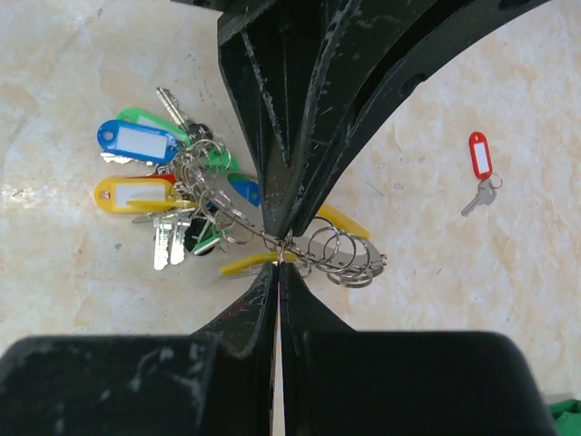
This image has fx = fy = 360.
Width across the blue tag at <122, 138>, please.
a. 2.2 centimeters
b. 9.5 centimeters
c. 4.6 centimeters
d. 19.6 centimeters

a

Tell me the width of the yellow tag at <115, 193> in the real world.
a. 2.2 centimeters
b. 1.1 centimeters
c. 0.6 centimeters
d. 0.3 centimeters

a

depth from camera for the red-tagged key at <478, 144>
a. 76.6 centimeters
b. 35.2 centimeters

b

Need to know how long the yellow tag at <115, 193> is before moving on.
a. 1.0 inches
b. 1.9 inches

b

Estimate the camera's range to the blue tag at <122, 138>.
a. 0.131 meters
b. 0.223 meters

b

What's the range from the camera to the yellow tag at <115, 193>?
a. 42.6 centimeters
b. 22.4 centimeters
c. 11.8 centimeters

b

